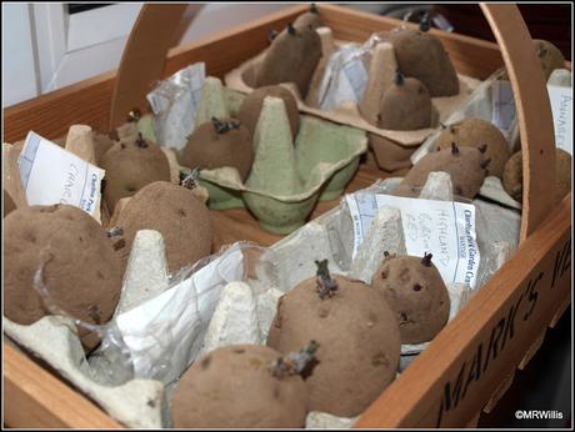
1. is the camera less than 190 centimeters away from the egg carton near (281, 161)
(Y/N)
Y
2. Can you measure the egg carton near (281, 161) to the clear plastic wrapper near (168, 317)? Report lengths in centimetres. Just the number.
25.1
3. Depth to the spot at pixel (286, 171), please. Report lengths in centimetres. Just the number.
77.6
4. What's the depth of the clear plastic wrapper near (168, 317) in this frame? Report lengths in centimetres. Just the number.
54.1
